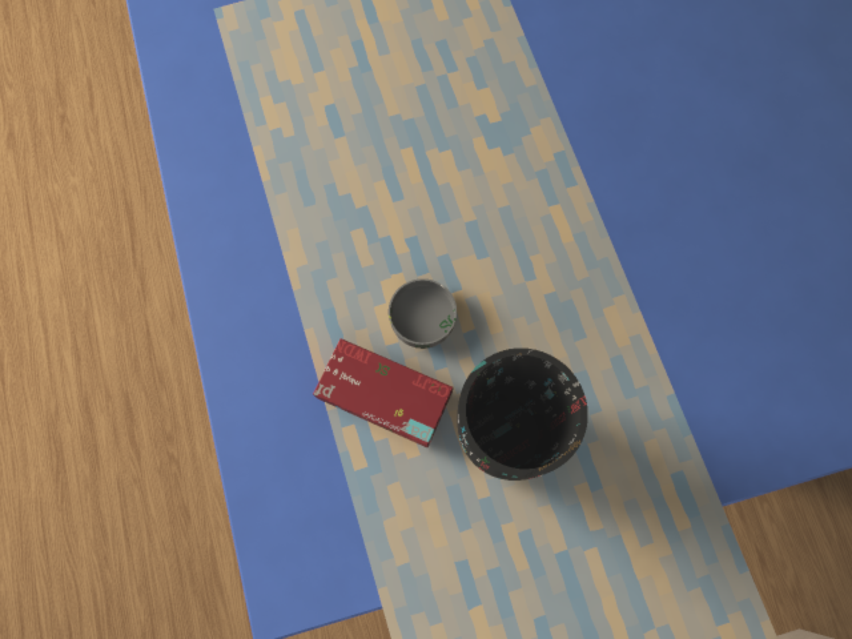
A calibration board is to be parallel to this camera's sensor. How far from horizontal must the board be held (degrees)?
16°.
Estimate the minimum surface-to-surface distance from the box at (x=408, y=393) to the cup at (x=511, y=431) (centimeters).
1.6 centimeters.
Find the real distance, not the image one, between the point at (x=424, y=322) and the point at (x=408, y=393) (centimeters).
6.5 centimeters.
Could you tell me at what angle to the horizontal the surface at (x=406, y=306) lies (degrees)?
0°.
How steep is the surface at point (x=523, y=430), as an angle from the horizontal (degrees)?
0°.
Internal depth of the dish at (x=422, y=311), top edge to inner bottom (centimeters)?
1.3 centimeters.
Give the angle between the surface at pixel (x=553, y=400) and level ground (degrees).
86°.
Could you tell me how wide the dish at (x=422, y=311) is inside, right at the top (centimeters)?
5.3 centimeters.
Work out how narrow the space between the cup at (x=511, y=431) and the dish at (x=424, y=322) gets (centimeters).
5.5 centimeters.
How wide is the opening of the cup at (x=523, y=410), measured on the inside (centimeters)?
7.2 centimeters.
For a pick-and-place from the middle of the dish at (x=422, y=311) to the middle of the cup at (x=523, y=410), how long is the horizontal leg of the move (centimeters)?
11.7 centimeters.
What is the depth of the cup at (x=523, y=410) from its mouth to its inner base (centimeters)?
12.3 centimeters.
